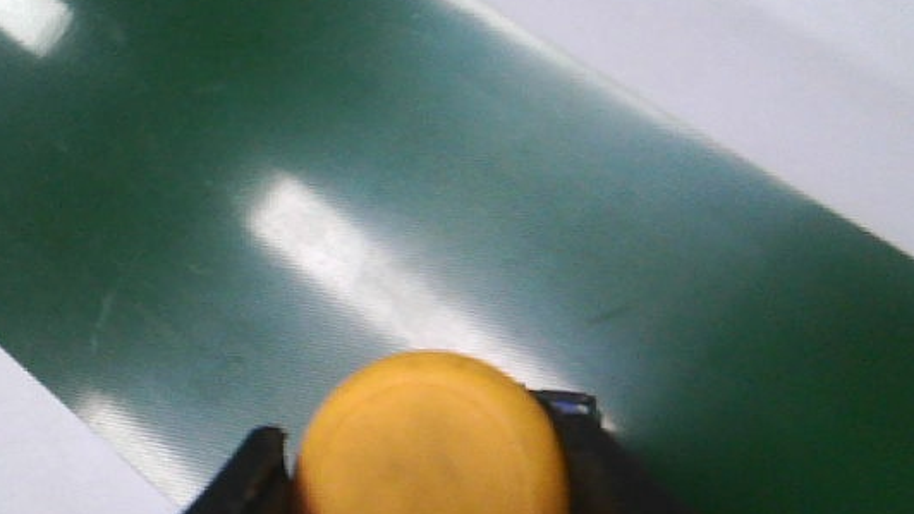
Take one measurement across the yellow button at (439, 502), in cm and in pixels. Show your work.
Real size ≈ 3.2 cm
Endpoints: (296, 502), (567, 502)
Size in pixels = 567 - 296 = 271 px
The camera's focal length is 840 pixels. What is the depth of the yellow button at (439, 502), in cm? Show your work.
Depth = focal length * real size / size in pixels = 840 * 3.2 / 271 = 9.9 cm
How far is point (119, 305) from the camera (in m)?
0.226
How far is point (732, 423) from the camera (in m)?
0.191
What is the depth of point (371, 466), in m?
0.100
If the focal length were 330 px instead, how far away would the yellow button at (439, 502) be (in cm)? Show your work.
Depth = focal length * real size / size in pixels = 330 * 3.2 / 271 = 3.9 cm
